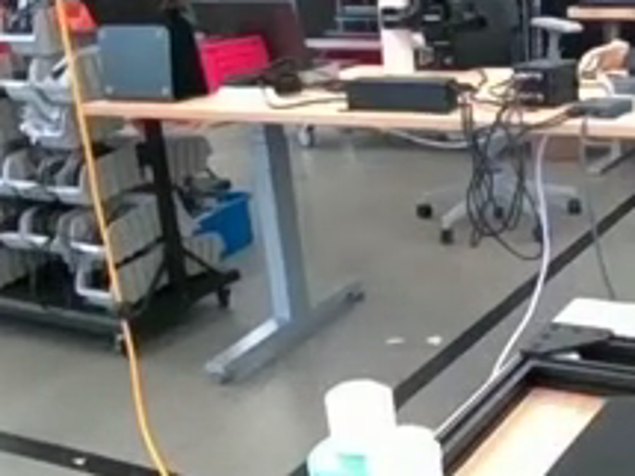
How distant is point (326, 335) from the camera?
10.064ft

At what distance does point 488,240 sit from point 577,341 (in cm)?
301.9

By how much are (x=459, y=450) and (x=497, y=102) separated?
1.661 metres

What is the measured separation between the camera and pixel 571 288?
10.294ft

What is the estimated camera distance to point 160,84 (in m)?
2.701

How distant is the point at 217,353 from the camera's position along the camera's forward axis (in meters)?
3.050

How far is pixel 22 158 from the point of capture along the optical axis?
125.79 inches

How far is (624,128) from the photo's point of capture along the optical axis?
6.452 feet

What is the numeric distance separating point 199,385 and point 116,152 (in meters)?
0.732

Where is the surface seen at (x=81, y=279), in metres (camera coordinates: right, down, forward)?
(-0.681, 0.129, 3.137)

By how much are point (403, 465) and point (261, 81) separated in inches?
96.83

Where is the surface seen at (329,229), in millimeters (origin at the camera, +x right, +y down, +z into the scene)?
(64, -35, 4093)

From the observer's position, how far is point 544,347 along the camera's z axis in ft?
2.510

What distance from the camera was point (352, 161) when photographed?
202.91 inches

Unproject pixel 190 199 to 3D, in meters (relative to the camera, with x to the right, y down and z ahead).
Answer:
(-0.395, -0.124, 3.379)

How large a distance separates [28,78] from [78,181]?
31.2cm

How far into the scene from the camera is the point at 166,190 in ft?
10.526
